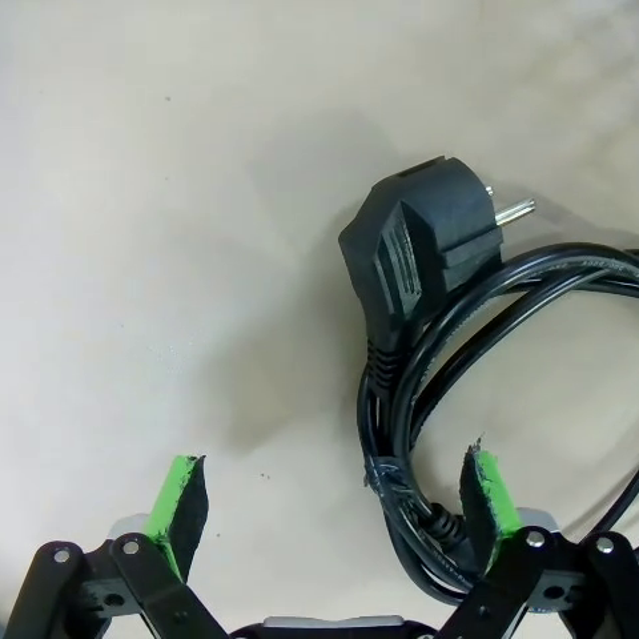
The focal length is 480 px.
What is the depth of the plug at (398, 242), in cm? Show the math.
Actual size ~ 3.2 cm
Edges: (360, 208), (452, 292)
Size in pixels = sqrt((452 - 360)**2 + (292 - 208)**2) = 125 px
Depth = focal length * actual size / size in pixels = 480 * 3.2 / 125 = 12.3 cm
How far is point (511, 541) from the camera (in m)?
0.09
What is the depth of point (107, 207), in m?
0.14
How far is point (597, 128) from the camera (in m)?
0.14
